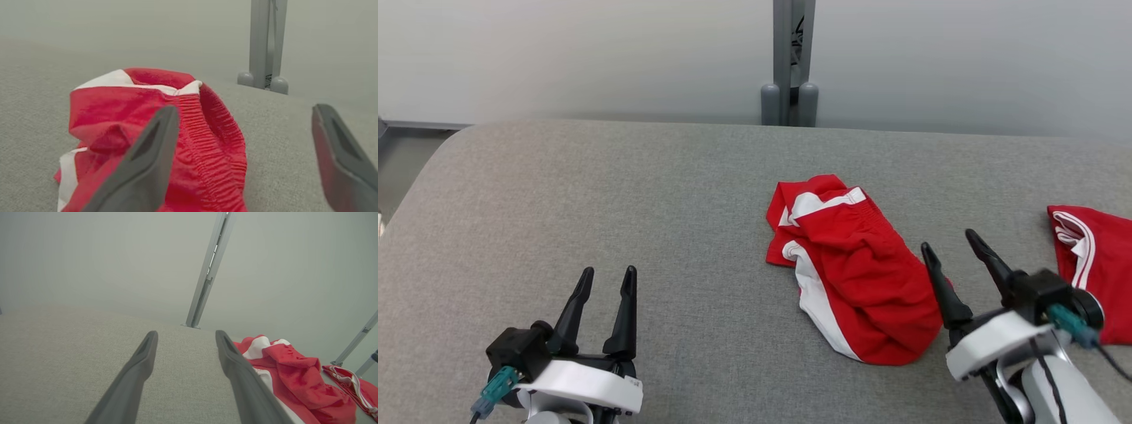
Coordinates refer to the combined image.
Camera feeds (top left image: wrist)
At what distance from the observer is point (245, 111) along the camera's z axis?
0.37m

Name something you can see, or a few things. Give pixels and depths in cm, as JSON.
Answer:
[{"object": "gathered elastic waistband", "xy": [214, 152], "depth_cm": 19.8}]

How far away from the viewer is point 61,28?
37.41 inches

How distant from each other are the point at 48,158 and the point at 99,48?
2.074 ft

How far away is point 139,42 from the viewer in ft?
2.73

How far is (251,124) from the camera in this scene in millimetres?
347

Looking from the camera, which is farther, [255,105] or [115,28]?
[115,28]

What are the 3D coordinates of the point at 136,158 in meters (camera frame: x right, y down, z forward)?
(-0.013, 0.013, 0.089)

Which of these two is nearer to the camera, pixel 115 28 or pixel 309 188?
pixel 309 188

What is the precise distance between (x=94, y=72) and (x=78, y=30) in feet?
1.65

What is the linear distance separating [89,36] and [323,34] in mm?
614

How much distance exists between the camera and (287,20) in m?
0.62

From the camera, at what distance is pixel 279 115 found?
1.185 ft

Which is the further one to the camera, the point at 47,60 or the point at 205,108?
the point at 47,60

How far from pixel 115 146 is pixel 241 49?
1.826 feet

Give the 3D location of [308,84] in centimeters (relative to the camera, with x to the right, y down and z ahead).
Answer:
(24.7, -4.4, 66.2)

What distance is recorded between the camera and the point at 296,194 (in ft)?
0.85

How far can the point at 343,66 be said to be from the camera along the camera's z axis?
1.976 ft
